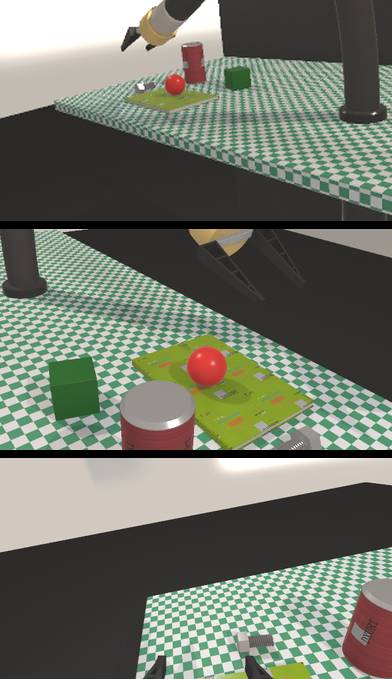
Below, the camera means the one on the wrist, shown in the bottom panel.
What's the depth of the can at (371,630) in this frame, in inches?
Roughly 9.4 inches from the viewpoint.

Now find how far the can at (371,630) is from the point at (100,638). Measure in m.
It's about 1.846 metres.

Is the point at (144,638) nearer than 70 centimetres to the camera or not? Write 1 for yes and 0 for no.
1

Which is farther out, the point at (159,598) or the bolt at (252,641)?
That would be the point at (159,598).

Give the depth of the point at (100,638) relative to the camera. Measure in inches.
66.0 inches, roughly.

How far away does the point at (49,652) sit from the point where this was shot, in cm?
162.8 centimetres from the camera.

